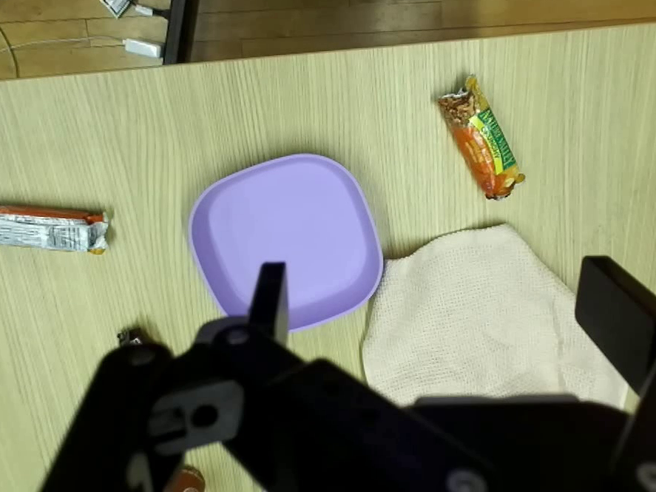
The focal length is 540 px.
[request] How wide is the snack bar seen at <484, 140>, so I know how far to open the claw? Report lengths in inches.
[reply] approx. 1.7 in
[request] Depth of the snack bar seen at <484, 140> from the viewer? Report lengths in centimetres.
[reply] approx. 53.1 cm
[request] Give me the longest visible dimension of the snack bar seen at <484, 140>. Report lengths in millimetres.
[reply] approx. 119 mm
